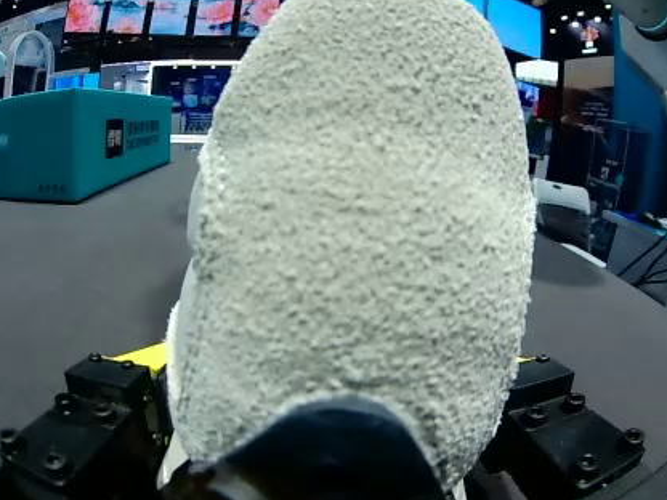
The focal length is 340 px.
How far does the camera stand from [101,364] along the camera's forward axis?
0.219ft

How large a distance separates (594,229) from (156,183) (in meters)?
2.382

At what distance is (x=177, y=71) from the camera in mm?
4208

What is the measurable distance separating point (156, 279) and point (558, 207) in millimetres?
1966

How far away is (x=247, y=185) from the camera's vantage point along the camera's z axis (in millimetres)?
49

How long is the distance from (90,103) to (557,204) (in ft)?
6.439

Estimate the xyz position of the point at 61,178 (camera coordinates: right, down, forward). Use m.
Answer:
(-0.327, -0.077, 0.304)

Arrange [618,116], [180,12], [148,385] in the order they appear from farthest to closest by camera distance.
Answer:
[180,12] → [618,116] → [148,385]

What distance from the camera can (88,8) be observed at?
10.423 feet

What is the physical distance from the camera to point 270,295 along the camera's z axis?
1.89 inches

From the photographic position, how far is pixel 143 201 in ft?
1.202

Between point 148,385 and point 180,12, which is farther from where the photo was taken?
point 180,12

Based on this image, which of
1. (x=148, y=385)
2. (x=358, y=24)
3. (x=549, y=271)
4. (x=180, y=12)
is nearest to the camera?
(x=358, y=24)

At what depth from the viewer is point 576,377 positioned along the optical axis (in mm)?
138

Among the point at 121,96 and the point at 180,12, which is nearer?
the point at 121,96

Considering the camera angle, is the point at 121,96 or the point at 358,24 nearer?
the point at 358,24

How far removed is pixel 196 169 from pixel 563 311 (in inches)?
24.50

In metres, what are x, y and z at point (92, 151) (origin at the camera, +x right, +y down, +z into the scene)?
(-0.307, -0.118, 0.337)

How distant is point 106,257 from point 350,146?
243 mm

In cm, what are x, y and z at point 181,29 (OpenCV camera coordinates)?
(-223.0, -315.2, 380.9)

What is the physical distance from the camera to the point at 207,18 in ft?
12.599

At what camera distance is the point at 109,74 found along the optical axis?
3.913m

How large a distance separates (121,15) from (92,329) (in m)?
5.714
